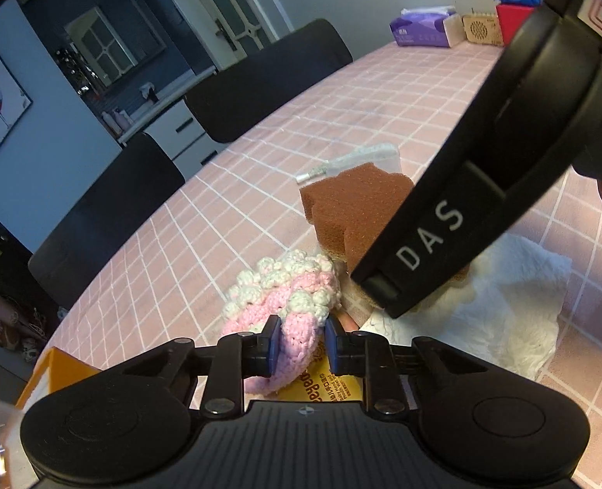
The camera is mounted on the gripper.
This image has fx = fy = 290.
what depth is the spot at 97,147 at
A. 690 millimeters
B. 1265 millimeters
B

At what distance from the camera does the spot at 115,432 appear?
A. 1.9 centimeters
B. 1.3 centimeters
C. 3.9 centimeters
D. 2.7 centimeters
C

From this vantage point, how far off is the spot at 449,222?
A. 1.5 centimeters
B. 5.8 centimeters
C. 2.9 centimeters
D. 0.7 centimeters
B

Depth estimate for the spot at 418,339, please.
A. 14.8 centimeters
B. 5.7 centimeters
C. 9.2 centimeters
C

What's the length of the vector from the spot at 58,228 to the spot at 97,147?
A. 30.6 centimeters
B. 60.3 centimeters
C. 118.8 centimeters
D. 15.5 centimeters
C

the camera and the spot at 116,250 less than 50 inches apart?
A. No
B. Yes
B

